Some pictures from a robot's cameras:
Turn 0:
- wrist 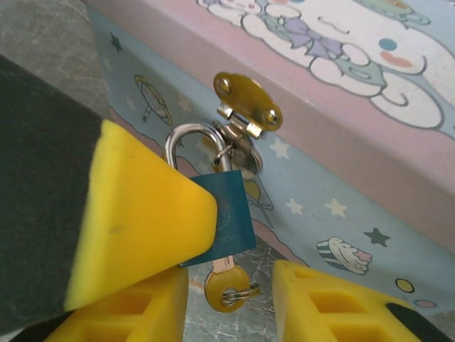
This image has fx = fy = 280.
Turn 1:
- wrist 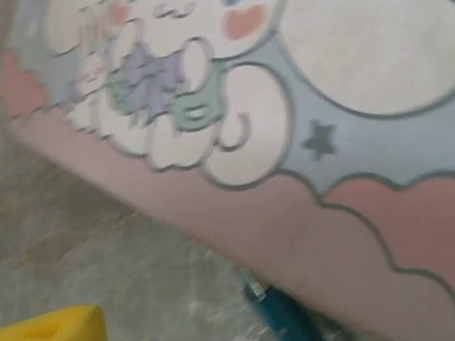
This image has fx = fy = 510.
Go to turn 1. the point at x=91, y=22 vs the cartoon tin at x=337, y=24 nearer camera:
the cartoon tin at x=337, y=24
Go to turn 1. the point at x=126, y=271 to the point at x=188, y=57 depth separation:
0.129 m
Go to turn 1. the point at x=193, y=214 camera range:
0.090 m
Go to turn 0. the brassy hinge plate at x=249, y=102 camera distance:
0.078 m
